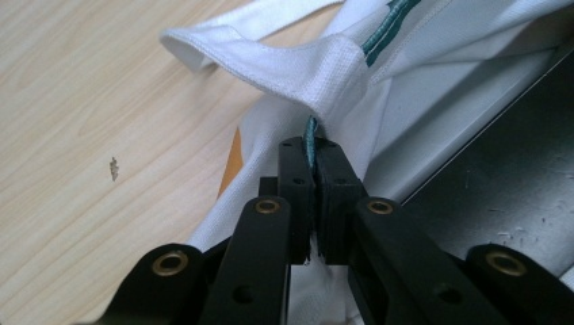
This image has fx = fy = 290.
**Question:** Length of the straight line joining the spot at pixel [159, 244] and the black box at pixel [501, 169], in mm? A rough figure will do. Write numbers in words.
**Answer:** One hundred seventy-five millimetres.

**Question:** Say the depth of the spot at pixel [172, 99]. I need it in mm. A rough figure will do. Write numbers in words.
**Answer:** One hundred ninety-six millimetres.

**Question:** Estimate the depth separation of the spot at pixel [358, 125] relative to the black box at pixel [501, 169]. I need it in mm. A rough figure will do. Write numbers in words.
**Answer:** Fifty-seven millimetres.

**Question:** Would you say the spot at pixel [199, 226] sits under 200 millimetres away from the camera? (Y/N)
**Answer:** Y.

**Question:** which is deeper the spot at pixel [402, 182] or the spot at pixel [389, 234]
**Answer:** The spot at pixel [402, 182].

